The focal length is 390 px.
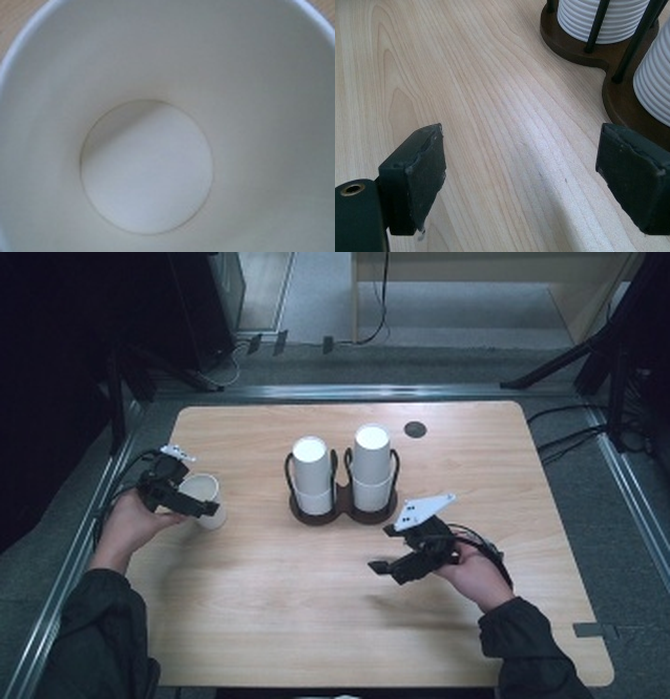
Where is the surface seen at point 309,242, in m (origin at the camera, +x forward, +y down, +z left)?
(0.082, 0.023, -0.028)

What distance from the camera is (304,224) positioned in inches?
3.38

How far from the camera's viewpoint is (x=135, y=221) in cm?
14.5

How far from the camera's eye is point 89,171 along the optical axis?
0.481 feet

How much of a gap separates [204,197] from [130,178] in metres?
0.03

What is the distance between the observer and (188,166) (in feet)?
0.50

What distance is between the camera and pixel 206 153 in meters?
0.15

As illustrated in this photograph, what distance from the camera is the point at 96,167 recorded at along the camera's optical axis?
147 mm

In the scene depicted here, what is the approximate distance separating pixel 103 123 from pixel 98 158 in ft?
0.05

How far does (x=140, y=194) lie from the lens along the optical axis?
0.483ft

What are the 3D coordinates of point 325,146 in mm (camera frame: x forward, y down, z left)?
(85, 4, -33)

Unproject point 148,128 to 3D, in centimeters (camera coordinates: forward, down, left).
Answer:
(15.3, 0.1, 0.8)

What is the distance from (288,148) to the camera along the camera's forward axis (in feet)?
0.31

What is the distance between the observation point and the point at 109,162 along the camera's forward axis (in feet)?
0.49
